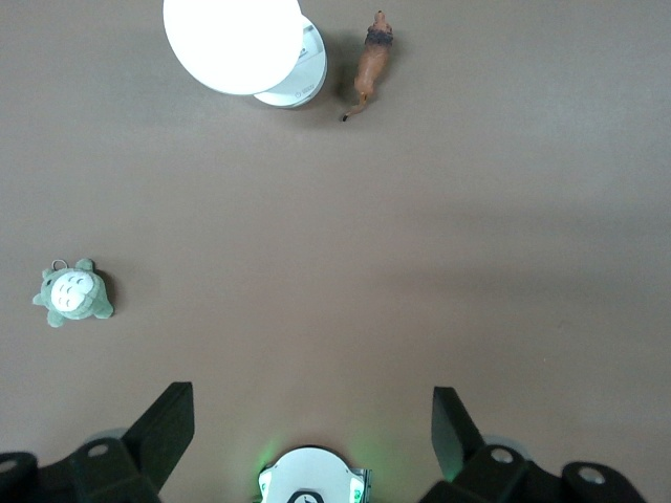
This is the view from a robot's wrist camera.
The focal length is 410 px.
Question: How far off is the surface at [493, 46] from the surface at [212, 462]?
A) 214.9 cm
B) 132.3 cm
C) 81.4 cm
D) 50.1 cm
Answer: C) 81.4 cm

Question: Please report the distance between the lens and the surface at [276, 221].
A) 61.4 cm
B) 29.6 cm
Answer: A) 61.4 cm

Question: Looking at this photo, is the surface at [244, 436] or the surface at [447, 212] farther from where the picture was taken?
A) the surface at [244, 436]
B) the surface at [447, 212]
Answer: A) the surface at [244, 436]

